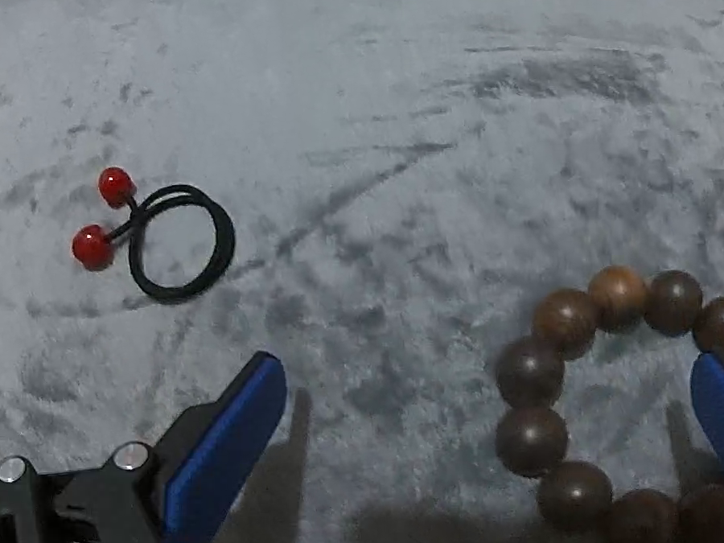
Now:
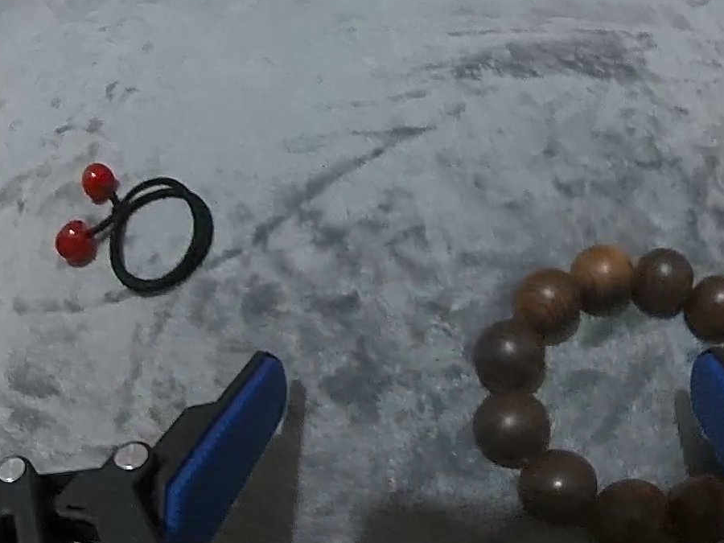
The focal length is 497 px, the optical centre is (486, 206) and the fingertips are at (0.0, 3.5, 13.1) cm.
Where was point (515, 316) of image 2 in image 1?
[534, 333]
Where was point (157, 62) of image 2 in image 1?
[172, 65]
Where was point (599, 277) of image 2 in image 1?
[615, 297]
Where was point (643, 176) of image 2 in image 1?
[655, 199]
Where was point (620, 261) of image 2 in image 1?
[635, 282]
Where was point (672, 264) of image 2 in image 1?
[683, 285]
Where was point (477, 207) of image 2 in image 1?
[497, 225]
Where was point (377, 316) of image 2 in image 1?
[402, 330]
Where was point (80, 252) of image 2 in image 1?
[98, 256]
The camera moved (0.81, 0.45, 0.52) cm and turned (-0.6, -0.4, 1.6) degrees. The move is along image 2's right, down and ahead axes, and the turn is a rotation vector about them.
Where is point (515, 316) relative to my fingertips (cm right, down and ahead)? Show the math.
Same point in image 1: (534, 333)
Lens distortion: small
Without the rotation = (534, 333) rotated by (0.6, 0.4, -1.6) degrees = (541, 326)
Shift in x = 541 − 515 = 26 px
Pixels from centre = 541 − 486 = 55 px
Depth = (focal length × move right − pixels from centre × move ahead) / shift = (497 × 0.81 − 55 × 0.52) / 26 = (402.57 − 28.6) / 26 = 373.97 / 26 = 14.4 cm
Right of the camera = (x − centre x) × depth / focal length = (515 − 486) × 14.4 / 497 = 0.8 cm
Down from the camera = (y − centre y) × depth / focal length = (316 − 206) × 14.4 / 497 = 3.2 cm
From the fingertips = (right, down, depth) − fingertips = (0.8, 3.2, 14.4) − (0.0, 3.5, 13.1) = (0.8, -0.3, 1.3) cm
If I closed now, would that point be between the fingertips? maybe
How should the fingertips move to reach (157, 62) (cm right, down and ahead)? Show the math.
Same point in image 1: (172, 65)
Lens distortion: too large to triangulate
Estimated depth ≈ 22.5 cm
Right of the camera ≈ -18.4 cm
Down from the camera ≈ -8.1 cm
From the fingertips = (right, down, depth) − fingertips = (-18.4, -8.1, 22.5) − (0.0, 3.5, 13.1) = (-18.4, -11.6, 9.4) cm
If I closed now, would that point be between the fingertips? no
